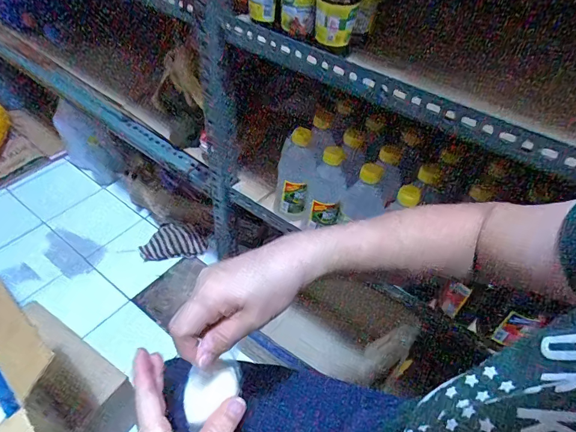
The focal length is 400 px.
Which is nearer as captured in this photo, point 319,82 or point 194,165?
point 319,82

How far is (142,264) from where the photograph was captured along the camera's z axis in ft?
3.65

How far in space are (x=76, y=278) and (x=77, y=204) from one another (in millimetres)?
277

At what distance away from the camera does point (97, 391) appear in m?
0.70

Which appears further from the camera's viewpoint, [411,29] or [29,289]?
[29,289]

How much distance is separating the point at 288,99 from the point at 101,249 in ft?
2.74

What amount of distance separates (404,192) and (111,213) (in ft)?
3.22

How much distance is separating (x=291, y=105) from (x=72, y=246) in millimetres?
887

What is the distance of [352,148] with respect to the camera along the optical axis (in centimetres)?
56.0

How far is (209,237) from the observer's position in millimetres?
1160

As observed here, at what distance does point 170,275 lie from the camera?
1.10m

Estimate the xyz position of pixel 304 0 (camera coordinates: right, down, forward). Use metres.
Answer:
(0.019, -0.242, 0.446)

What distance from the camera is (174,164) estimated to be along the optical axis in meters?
0.84

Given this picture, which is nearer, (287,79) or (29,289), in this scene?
(287,79)

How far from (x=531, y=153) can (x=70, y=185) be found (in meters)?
1.31

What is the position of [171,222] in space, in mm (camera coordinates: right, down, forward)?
(-346, 19, 1173)

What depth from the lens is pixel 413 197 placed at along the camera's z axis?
0.54 meters

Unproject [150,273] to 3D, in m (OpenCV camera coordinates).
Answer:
(-0.380, 0.158, 1.092)

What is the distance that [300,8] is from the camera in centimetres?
45.6

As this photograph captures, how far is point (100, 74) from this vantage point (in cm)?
89.3

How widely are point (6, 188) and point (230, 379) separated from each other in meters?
1.26

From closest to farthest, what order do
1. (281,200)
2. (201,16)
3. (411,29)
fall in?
(411,29), (201,16), (281,200)

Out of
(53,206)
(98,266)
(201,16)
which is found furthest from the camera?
(53,206)
